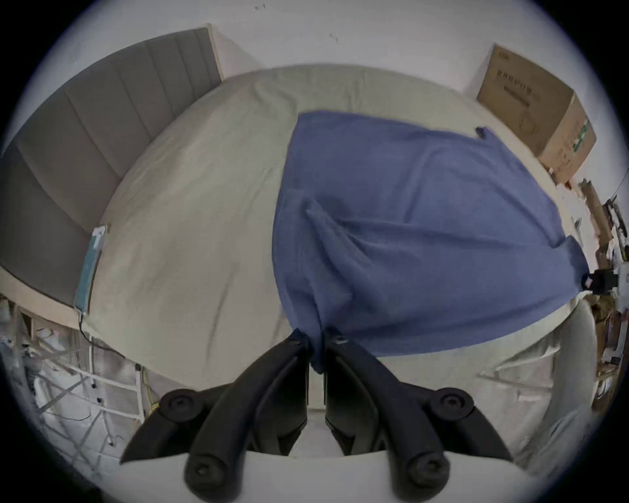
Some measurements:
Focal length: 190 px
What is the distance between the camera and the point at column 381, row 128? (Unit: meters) 0.252 m
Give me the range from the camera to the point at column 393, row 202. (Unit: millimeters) 188 mm
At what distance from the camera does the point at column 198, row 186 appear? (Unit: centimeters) 21.8 cm
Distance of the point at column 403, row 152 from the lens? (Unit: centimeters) 22.2 cm
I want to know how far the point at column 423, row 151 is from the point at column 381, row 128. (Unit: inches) 3.1 in
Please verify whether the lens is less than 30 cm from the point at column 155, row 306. Yep
